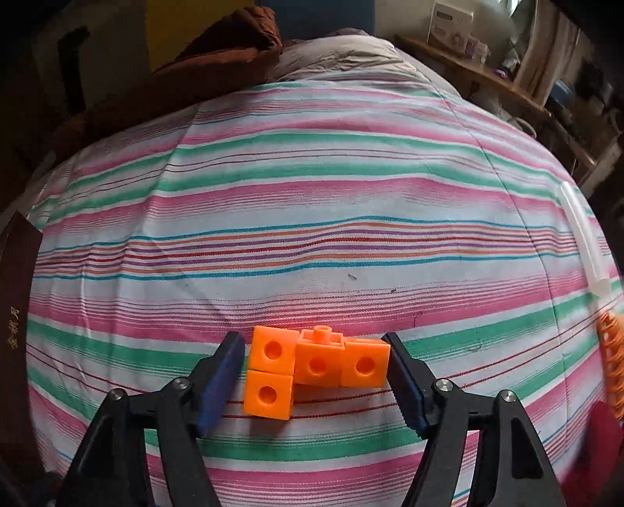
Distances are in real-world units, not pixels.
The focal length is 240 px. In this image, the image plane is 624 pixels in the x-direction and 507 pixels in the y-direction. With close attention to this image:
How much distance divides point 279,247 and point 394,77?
0.35m

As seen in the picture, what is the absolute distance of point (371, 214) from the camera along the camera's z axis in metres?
0.15

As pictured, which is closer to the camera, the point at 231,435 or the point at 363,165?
the point at 231,435

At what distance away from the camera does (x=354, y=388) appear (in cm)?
10.6

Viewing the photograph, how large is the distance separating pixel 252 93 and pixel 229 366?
301mm

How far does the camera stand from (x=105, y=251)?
0.14 metres

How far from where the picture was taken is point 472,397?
0.215 ft

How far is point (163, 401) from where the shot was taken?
61 mm

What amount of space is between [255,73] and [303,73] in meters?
0.18

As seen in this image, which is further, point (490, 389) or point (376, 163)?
point (376, 163)

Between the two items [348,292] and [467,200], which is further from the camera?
[467,200]

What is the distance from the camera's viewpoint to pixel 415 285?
0.428 ft

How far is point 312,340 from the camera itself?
0.10m

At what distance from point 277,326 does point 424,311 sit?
82 mm

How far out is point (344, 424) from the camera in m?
0.10

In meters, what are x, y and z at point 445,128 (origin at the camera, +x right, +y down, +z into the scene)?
(0.155, -0.165, 0.206)

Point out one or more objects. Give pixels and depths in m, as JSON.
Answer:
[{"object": "orange blocks", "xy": [312, 369], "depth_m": 0.092}]

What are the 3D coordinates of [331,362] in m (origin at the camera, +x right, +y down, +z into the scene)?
(0.009, 0.036, 0.092)
